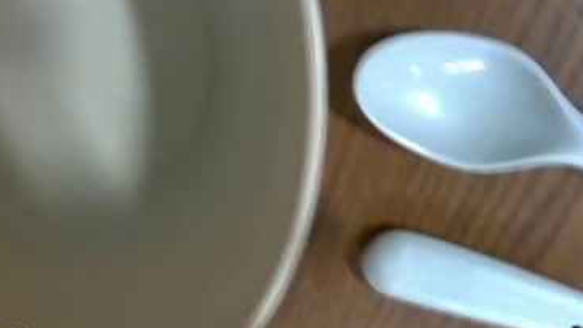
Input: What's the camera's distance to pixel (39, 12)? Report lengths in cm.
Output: About 15 cm
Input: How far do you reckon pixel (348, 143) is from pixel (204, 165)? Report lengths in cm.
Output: About 4 cm
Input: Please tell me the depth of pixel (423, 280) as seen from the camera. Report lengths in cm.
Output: About 15 cm
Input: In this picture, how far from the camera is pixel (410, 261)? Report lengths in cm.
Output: About 15 cm
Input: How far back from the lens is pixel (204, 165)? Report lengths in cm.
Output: About 15 cm
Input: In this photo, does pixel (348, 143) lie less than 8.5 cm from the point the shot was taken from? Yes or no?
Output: No
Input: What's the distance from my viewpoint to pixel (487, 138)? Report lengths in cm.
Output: About 13 cm
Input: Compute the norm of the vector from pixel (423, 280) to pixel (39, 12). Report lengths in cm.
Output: About 14 cm
